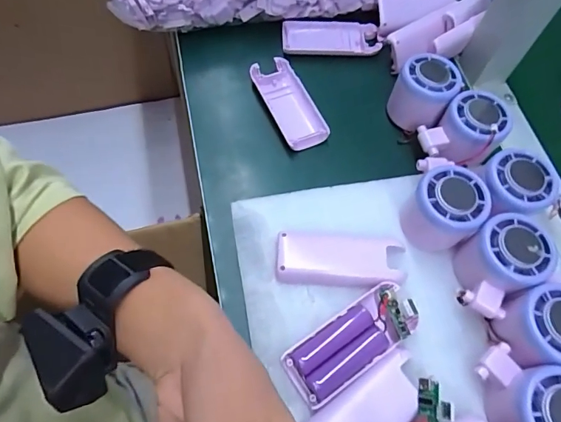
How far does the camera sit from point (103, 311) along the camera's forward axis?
26.0cm

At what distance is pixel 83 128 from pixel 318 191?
652 mm

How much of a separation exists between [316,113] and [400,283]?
180 millimetres

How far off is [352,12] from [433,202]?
25.5cm

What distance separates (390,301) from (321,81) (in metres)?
0.251

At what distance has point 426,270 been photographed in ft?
1.176

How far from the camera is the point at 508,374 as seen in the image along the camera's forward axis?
0.295 metres

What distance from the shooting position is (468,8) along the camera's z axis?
45.6 centimetres

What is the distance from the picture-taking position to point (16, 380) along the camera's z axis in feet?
1.001

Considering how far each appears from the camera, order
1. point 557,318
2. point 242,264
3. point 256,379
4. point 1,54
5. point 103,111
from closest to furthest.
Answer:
point 256,379 < point 557,318 < point 242,264 < point 1,54 < point 103,111

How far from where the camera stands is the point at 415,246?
0.362 meters

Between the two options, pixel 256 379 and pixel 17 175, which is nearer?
pixel 256 379

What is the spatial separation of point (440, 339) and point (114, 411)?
0.292 metres

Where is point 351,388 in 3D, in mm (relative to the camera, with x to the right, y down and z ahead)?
(50, 125, 305)

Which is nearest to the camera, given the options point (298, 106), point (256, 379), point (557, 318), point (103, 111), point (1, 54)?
point (256, 379)

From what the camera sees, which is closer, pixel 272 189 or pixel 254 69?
pixel 272 189

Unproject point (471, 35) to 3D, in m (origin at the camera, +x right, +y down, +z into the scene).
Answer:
(0.196, -0.180, 0.434)

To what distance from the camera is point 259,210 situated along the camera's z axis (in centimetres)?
37.6

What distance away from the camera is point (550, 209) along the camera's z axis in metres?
0.360

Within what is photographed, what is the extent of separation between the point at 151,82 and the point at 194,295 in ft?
2.194

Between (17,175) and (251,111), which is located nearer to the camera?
(17,175)

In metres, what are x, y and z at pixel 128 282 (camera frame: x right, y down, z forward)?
(-0.091, 0.042, 0.257)

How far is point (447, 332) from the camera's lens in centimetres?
34.1
